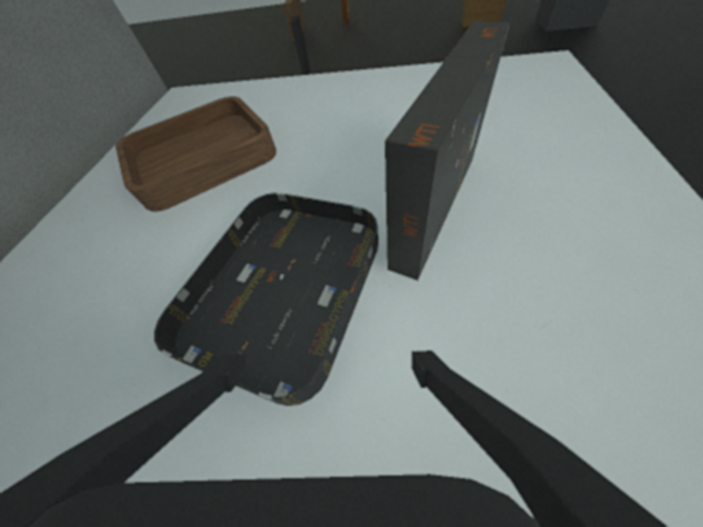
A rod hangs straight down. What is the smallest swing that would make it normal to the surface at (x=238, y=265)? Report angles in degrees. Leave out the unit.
0
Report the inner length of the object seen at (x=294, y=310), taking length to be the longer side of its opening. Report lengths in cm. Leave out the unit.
18
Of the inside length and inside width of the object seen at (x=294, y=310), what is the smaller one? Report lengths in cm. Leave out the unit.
14
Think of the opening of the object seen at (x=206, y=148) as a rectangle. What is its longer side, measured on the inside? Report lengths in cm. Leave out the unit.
17
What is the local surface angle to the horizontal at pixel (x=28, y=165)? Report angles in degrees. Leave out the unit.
90
